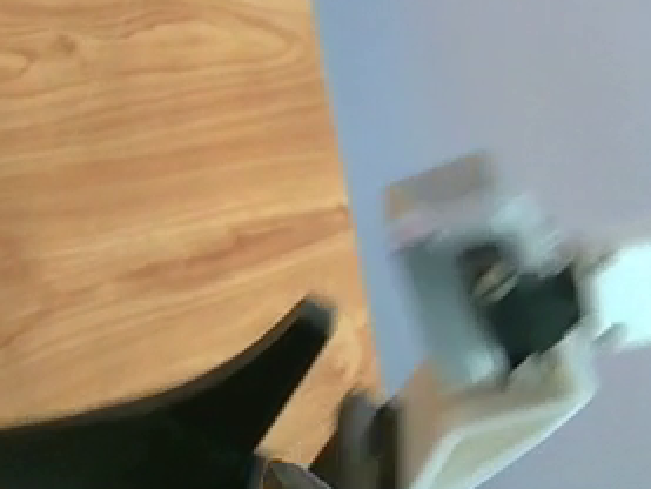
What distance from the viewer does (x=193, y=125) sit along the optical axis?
1.801 ft

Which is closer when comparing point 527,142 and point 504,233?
point 504,233

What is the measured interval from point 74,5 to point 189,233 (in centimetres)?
13.0

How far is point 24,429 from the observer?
28.3 centimetres

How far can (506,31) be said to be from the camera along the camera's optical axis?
2.342 feet

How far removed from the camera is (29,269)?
0.42m

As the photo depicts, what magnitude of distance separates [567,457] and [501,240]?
0.58 meters

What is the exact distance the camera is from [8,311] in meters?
0.40

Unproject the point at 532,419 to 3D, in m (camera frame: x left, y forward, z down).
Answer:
(-0.038, 0.205, 0.034)

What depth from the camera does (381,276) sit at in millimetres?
741

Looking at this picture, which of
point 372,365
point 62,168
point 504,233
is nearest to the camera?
point 504,233

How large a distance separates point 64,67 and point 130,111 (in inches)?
1.95

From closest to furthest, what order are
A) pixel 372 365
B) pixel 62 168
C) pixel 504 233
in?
pixel 504 233 → pixel 62 168 → pixel 372 365

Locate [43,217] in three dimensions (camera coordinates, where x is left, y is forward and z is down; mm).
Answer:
(121, 430, -13)

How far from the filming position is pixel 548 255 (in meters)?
0.20

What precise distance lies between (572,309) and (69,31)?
1.081 ft

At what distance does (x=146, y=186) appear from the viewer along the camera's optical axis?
50.2 cm

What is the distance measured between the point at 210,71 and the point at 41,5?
0.14 metres

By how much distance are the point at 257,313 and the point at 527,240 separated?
39.0 centimetres

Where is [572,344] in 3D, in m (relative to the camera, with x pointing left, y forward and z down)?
(-0.043, 0.201, 0.019)

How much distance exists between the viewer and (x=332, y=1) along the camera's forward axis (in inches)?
29.66

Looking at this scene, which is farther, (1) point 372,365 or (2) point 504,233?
(1) point 372,365
